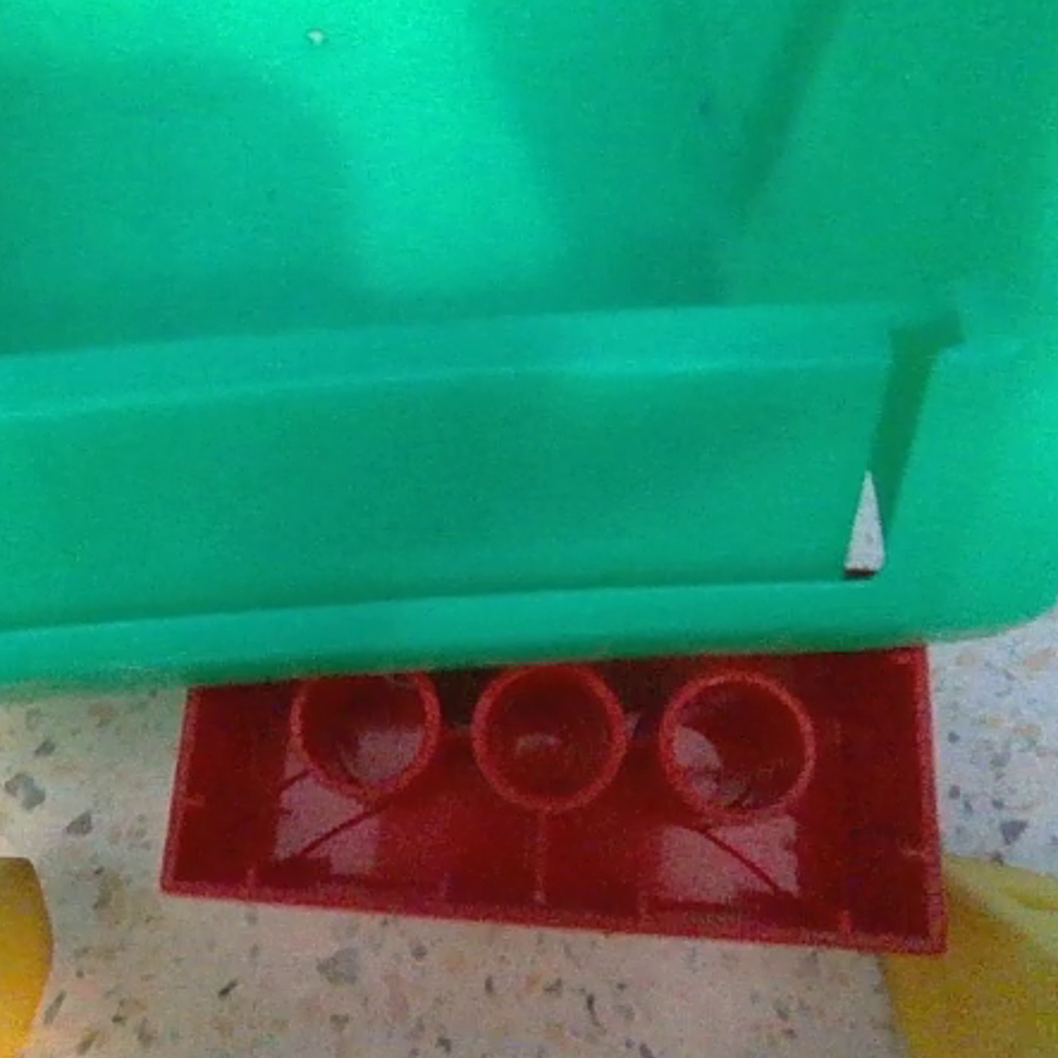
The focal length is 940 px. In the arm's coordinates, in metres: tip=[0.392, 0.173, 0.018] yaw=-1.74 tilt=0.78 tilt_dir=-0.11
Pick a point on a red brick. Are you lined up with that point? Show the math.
Red brick: at (552, 794)
Spot straight below the gripper: (461, 908)
Gap right in the picture: about 0.009 m
Gap up in the picture: about 0.010 m
Picture right, in the arm's axes = (cos(yaw), sin(yaw)) = (cos(-1.74), sin(-1.74)) = (-0.168, -0.986)
Picture up, in the arm's axes = (-sin(yaw), cos(yaw)) = (0.986, -0.168)
Move = gap right * picture right + gap up * picture up = 0.009 * (-0.168, -0.986) + 0.010 * (0.986, -0.168) = (0.008, -0.011) m
Target = tip + move = (0.392, 0.173) + (0.008, -0.011) = (0.400, 0.162) m
Length of the move = sqrt(0.008^2 + (-0.011)^2) = 0.014 m
Lined up (within 0.02 m)? 0.014 < 0.02, so yes
